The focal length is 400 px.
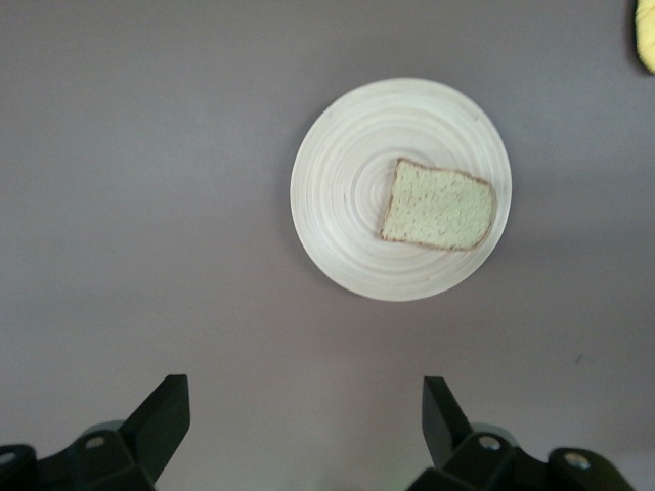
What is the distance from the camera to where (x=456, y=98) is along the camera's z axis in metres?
0.515

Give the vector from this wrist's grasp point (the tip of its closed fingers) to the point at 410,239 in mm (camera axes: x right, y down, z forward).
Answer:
(124, -76, 397)

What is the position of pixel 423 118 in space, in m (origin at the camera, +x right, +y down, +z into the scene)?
(0.125, -0.178, 0.535)

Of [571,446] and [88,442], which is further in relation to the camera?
[571,446]

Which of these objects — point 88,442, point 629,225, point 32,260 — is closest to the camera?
point 88,442

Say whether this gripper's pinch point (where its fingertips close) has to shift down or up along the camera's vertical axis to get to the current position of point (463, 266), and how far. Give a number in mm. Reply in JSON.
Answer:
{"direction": "up", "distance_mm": 39}

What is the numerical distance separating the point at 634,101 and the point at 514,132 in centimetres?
16.3

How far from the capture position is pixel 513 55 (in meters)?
0.539

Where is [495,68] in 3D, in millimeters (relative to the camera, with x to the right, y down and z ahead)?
(228, -251, 544)

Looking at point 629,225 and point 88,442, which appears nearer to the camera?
point 88,442

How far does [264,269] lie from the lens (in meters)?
0.613

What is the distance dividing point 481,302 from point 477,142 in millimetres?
242

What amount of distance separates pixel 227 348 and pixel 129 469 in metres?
0.573

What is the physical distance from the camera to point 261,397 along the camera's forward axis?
2.148ft

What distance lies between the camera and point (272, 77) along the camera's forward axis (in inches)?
21.87

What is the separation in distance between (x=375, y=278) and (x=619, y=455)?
51.6 centimetres

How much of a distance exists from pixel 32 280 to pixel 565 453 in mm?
751

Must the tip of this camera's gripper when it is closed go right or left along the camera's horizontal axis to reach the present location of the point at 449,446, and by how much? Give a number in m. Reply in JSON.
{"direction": "right", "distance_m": 0.046}

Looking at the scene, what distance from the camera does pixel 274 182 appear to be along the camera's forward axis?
58.7 centimetres

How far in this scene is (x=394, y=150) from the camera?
0.559 m

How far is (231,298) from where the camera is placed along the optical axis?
0.622 metres

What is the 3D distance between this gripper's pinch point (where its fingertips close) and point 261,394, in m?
0.530

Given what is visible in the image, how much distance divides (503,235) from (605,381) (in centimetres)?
29.6

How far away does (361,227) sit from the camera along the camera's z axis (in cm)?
58.2

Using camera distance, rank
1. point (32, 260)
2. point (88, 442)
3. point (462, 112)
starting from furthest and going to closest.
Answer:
1. point (32, 260)
2. point (462, 112)
3. point (88, 442)

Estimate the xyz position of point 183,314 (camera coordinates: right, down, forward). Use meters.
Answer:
(-0.234, 0.103, 0.630)
